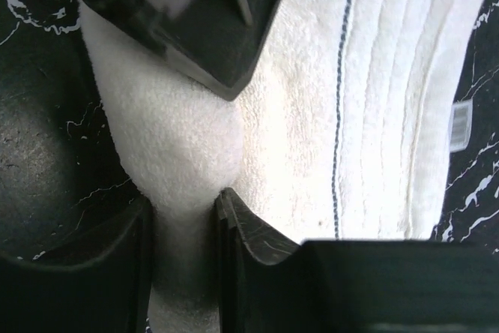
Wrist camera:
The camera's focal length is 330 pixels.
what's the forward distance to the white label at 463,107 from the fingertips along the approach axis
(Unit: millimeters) Looking down the gripper's axis, the fingertips are behind the white label at 463,107 by 70 mm.
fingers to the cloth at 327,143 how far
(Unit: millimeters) The cloth at 327,143 is located 75 mm from the end effector's fingertips.
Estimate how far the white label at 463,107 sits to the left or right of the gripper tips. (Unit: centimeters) I need to move sideways to line up with the white label at 463,107, and the move is 18 cm to the right.
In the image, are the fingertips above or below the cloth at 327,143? The fingertips appear below the cloth at 327,143 in the image.
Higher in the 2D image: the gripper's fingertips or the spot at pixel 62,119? In the 2D image, the spot at pixel 62,119 appears higher than the gripper's fingertips.
